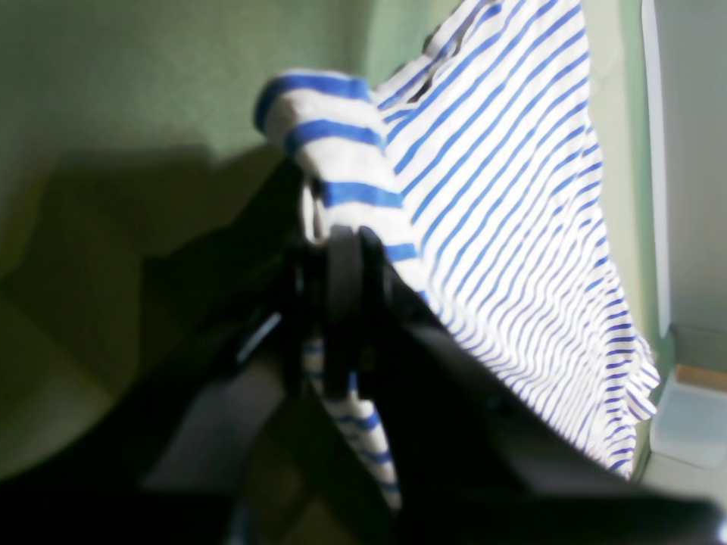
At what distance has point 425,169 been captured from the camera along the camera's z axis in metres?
0.254

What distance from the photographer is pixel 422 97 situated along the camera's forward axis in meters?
0.244

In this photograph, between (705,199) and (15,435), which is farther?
(705,199)

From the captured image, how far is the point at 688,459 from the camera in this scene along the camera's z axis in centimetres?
73.9

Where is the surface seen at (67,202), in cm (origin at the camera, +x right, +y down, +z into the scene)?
(-10.0, -2.4, 12.9)

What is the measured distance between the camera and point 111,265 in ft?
0.457

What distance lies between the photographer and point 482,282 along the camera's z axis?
0.314 meters

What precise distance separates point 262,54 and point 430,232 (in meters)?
0.140

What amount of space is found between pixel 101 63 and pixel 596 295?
49.2cm

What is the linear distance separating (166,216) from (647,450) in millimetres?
901

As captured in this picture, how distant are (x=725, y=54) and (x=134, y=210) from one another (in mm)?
708

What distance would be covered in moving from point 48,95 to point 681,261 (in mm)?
865

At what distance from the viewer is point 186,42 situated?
0.153 m

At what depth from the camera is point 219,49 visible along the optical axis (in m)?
0.162

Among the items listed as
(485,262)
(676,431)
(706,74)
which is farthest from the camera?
(676,431)

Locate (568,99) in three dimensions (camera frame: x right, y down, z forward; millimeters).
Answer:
(177, -151, 377)

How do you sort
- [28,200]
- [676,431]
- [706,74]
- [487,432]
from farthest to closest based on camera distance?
[676,431], [706,74], [28,200], [487,432]

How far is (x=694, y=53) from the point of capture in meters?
0.560

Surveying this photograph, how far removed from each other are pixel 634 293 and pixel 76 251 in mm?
653

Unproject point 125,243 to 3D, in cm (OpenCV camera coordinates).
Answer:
(-8.7, -1.1, 14.2)

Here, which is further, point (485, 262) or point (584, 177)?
point (584, 177)

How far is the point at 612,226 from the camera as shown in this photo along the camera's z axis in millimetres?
497

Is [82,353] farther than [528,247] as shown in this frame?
No
